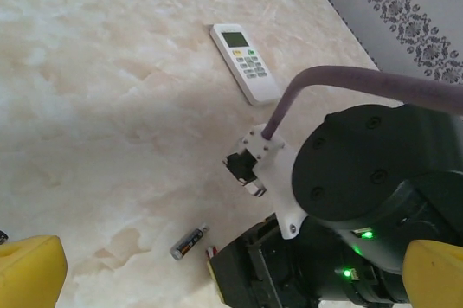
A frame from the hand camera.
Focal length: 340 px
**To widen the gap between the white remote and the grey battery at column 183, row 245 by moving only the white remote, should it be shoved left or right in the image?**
Right

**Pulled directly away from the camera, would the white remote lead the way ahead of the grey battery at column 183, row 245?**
Yes

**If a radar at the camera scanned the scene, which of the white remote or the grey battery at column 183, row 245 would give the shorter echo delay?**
The grey battery

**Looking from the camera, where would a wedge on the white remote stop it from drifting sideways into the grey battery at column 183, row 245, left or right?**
Left

